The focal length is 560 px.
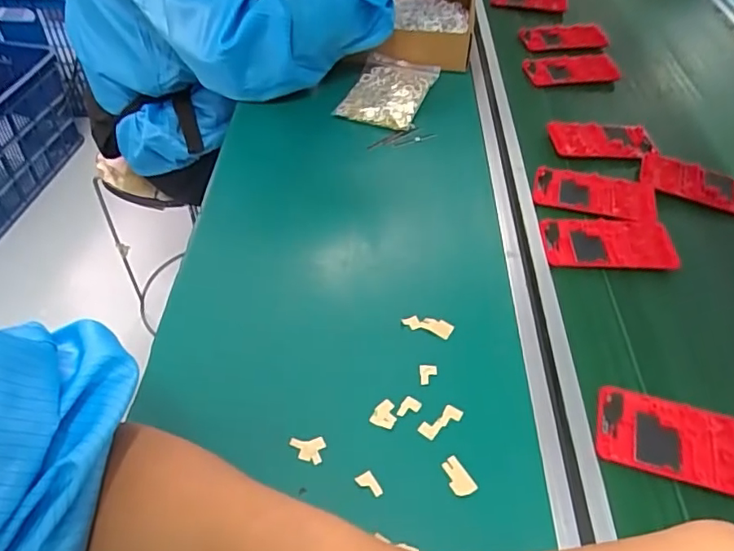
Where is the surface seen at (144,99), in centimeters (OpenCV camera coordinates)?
(-33.4, -26.5, 84.7)

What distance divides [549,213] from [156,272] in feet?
4.22

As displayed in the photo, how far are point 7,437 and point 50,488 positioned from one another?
2.8cm

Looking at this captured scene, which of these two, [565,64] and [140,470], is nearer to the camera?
[140,470]

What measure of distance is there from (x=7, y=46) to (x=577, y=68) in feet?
5.58

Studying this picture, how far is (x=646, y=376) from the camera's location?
1.488 feet

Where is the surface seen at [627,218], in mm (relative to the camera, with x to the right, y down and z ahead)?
(267, -58, 571)

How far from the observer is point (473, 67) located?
2.437 ft

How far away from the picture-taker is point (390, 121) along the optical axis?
26.31 inches

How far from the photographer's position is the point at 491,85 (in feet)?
2.26

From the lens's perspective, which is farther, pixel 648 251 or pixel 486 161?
pixel 486 161

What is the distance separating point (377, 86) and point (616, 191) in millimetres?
318

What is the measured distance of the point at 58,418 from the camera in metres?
0.26

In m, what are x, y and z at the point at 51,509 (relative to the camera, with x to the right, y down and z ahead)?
(-0.134, 0.099, 0.240)

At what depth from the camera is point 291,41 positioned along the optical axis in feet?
2.12

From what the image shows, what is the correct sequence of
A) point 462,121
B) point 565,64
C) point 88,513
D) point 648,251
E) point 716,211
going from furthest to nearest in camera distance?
point 565,64
point 462,121
point 716,211
point 648,251
point 88,513

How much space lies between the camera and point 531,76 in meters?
0.78

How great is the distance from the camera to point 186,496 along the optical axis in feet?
0.80

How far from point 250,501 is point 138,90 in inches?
30.10

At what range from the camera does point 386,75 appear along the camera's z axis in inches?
28.72

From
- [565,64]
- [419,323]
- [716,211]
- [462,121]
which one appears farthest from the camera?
[565,64]

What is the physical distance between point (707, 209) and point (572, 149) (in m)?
0.16

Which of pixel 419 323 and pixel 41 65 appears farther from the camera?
pixel 41 65
